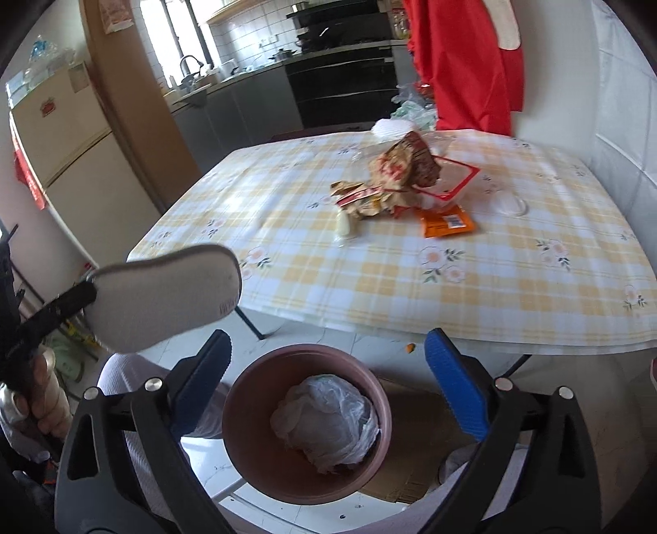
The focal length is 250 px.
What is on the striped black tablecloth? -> It's yellow and white checked, with packaging on it.
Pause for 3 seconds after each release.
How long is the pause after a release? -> The pause is 3 seconds.
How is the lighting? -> The room is lit well enough to see the table clearly, with a bright window at the back.
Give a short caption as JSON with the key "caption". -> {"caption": "A gripper's view of a kitchen table with food packaging"}
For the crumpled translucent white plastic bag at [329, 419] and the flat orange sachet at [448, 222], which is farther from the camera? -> The crumpled translucent white plastic bag
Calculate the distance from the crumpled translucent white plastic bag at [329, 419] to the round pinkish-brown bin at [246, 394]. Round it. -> ~15 centimetres
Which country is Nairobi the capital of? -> Nairobi is the capital of Kenya.
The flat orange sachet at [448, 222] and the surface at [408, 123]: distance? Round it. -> ~36 centimetres
